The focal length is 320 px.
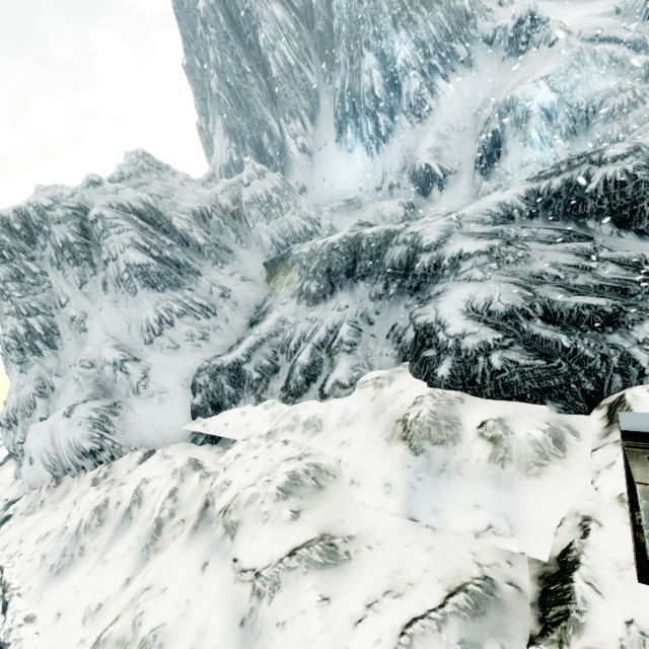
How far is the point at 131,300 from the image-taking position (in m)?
15.3

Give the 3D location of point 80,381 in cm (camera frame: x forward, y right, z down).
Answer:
(1316, -989, 232)

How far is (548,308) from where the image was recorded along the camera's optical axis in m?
7.29

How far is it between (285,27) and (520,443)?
36951mm

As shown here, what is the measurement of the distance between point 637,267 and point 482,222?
4179 millimetres

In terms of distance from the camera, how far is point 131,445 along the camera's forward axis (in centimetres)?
1197

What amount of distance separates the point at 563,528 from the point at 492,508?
0.93m

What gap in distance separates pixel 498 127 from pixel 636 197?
10.9 m

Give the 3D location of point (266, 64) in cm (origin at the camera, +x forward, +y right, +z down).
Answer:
(2912, -523, -2335)

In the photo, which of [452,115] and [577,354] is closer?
[577,354]

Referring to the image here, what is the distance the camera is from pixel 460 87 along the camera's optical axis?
70.7 ft

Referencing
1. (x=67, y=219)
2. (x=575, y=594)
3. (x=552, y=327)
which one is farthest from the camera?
(x=67, y=219)

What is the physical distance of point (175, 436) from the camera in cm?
1203

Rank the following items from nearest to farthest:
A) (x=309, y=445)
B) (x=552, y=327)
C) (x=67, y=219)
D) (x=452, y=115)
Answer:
1. (x=552, y=327)
2. (x=309, y=445)
3. (x=67, y=219)
4. (x=452, y=115)

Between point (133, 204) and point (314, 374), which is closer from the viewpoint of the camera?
point (314, 374)

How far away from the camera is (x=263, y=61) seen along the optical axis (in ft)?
96.9

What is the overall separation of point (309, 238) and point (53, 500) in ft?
53.3

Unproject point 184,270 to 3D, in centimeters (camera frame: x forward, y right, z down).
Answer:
(1633, -707, -273)

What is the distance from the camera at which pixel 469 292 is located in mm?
8430

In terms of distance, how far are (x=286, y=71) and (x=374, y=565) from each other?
3566cm

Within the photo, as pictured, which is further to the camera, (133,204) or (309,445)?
(133,204)

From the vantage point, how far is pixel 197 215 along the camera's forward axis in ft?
65.3

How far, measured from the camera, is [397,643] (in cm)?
391
